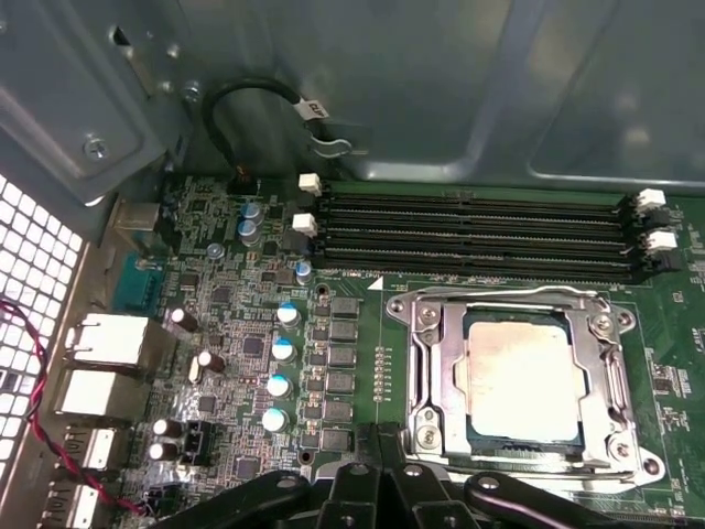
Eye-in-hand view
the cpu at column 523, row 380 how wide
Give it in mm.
~45 mm
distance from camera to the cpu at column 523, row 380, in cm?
~16.5 cm
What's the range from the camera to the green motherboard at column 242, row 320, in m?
~0.185 m
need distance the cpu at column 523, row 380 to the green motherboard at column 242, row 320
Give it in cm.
~11.5 cm
